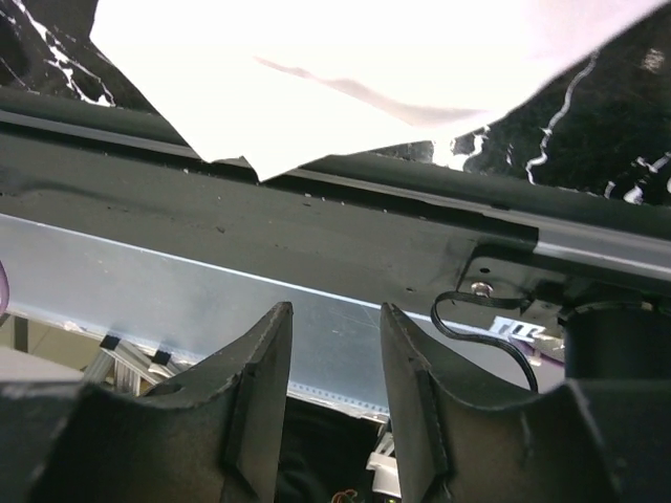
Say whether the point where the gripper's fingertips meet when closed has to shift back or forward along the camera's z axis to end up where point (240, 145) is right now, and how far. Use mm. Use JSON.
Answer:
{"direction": "forward", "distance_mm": 66}

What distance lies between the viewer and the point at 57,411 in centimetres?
3.3

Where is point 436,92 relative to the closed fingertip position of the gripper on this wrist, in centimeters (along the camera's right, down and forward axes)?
(4.3, -9.0, 2.7)

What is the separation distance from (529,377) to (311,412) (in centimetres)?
84.1

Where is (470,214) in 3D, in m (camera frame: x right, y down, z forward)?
(0.079, -0.025, 0.248)

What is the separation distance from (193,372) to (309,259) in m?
0.237

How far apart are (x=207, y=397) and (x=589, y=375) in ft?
0.762

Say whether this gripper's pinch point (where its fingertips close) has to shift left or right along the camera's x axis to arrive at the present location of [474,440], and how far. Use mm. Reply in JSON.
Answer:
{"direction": "right", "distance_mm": 19}

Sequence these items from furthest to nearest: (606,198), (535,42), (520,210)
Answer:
1. (520,210)
2. (606,198)
3. (535,42)

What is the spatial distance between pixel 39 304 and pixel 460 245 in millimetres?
745

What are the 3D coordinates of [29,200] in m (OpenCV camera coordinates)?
(-0.281, -0.050, 0.369)

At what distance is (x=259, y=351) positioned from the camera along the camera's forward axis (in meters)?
0.095

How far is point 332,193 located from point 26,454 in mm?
235

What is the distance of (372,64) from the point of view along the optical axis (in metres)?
0.173

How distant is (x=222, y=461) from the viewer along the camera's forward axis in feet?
0.200

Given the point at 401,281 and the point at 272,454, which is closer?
the point at 272,454

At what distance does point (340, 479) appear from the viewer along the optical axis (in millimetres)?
959

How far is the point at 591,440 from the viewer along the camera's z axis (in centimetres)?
3.1

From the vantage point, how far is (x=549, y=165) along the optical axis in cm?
19.3

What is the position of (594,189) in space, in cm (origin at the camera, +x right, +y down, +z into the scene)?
(12.3, -3.2, 19.7)

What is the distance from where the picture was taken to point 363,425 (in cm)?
102.0

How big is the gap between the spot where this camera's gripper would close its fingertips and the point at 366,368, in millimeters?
372

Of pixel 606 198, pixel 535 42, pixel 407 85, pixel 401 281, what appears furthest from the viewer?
pixel 401 281

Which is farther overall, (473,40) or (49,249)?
(49,249)

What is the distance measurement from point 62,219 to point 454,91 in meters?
0.375

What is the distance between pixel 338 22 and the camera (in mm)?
162

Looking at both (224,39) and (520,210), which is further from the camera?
(520,210)
